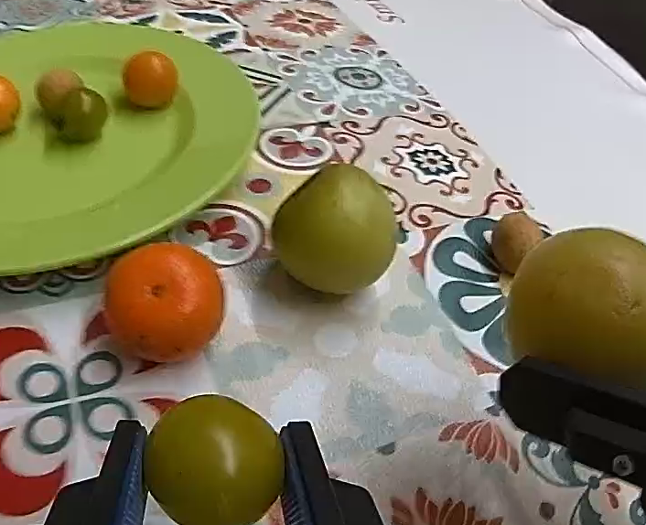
camera to the spot at pixel (x=237, y=42) distance pls
(Unit: meters)
0.372
Which has the lower depth value, the spot at pixel (x=447, y=339) or the spot at pixel (x=407, y=107)?
spot at pixel (x=447, y=339)
In this picture, how far from the camera is the spot at pixel (x=216, y=463) in meters?
0.102
How far from the camera would you say the spot at pixel (x=266, y=233) is in meters?
0.248
How far from the camera would you say the spot at pixel (x=279, y=303) is in meters?
0.222
Depth of the spot at pixel (x=246, y=154) from the viewer in meters?
0.250
